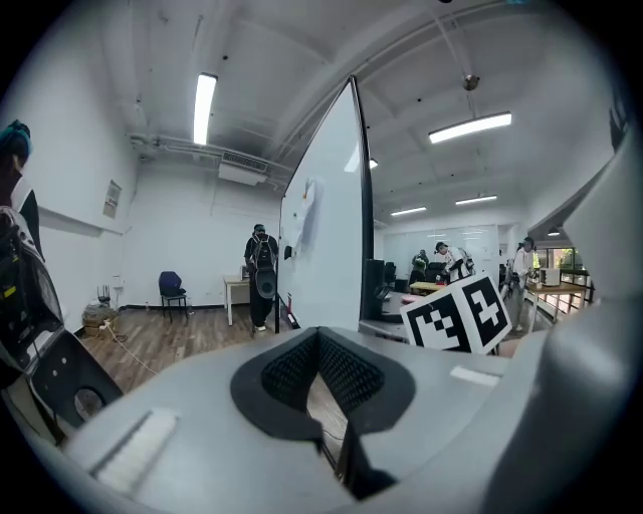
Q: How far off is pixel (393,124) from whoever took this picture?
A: roughly 206.9 centimetres
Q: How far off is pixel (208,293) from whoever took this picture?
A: roughly 274.4 centimetres
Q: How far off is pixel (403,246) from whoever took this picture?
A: roughly 537.8 centimetres
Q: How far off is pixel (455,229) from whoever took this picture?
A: roughly 403.7 centimetres
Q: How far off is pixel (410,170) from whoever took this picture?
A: roughly 336.9 centimetres
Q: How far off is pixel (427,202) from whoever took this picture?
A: roughly 480.8 centimetres
